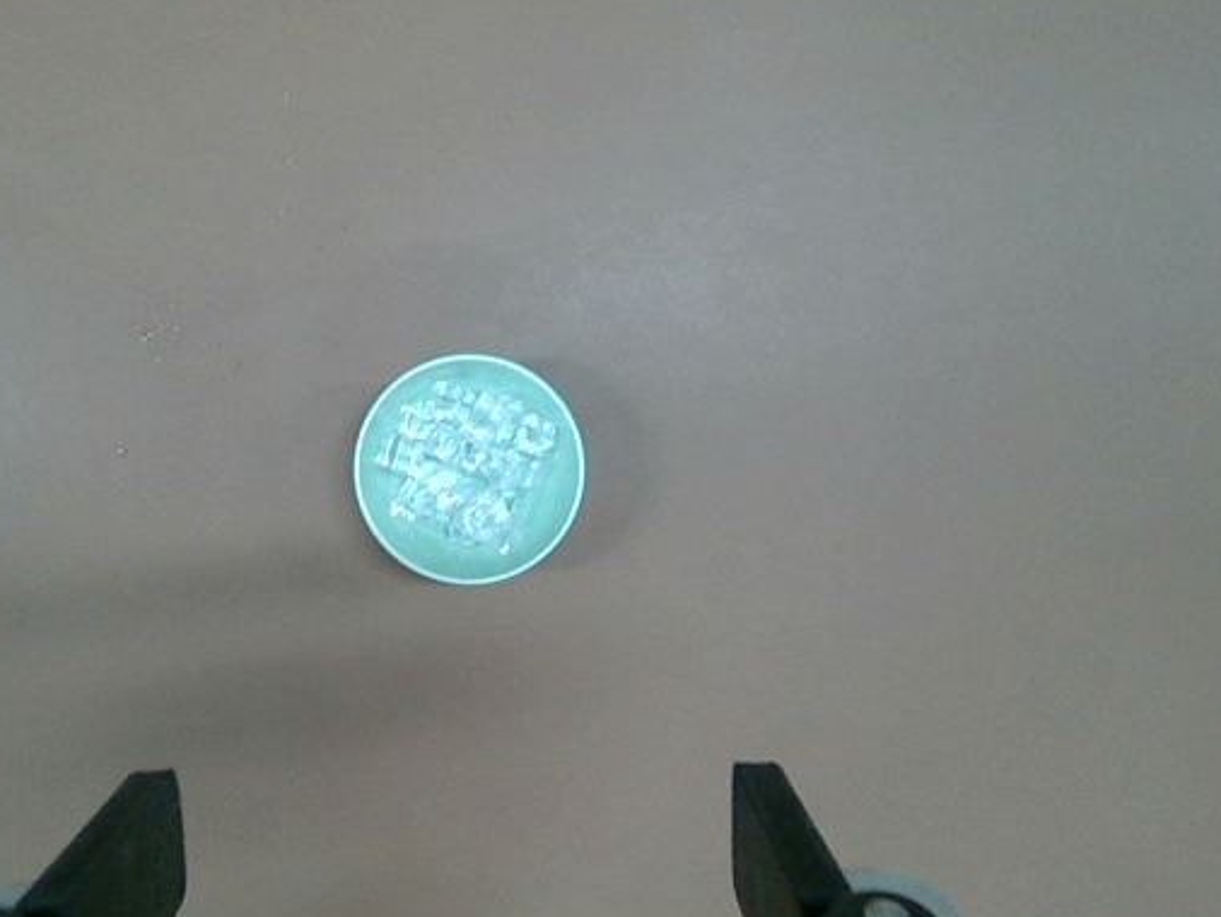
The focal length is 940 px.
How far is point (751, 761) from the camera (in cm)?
60.9
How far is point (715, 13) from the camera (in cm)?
58.4
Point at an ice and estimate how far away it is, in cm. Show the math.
Location: (466, 462)
Opposite edges: (394, 431), (532, 491)
Span in pixels = sqrt((532 - 394)**2 + (491 - 431)**2) = 150 px
Actual span ~ 9.1 cm
Distance from the camera = focal length * actual span / span in pixels = 940 * 9.1 / 150 = 57.0 cm
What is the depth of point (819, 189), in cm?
59.0
